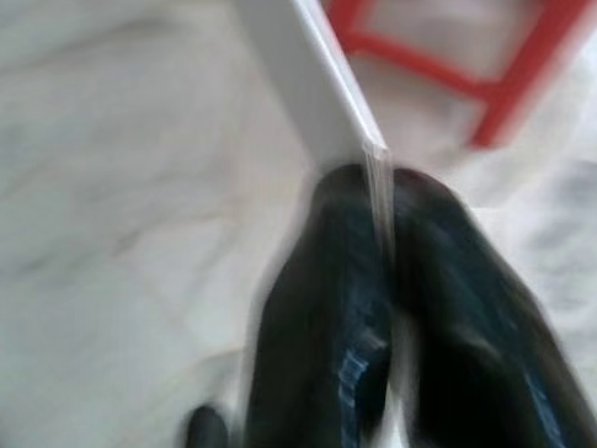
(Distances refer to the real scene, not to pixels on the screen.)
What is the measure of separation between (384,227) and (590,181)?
2.880 ft

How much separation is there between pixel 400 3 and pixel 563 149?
37.1cm

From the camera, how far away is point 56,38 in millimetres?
836

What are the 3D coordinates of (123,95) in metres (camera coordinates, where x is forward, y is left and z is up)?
(0.815, 0.288, 0.211)

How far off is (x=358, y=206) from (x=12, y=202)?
85.0cm

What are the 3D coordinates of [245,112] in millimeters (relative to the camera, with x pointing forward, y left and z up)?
(808, 86, 181)

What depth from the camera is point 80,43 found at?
83.4 centimetres

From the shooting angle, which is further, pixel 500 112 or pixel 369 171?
pixel 500 112

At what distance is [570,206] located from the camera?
0.80 metres

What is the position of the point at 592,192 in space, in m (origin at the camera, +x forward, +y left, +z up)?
(0.808, -0.478, 0.051)

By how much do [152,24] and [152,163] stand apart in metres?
0.25

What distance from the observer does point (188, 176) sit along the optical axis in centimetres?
78.9

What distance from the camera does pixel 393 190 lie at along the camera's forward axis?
0.07 meters

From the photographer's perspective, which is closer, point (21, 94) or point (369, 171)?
point (369, 171)

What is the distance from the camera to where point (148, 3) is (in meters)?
0.85

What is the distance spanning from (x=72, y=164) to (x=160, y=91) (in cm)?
18.3

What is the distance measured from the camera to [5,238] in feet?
2.55

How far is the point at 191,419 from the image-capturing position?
26.13 inches

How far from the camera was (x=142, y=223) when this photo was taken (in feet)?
2.54

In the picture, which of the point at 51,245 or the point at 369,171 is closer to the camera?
the point at 369,171

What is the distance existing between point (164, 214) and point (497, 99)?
530 mm
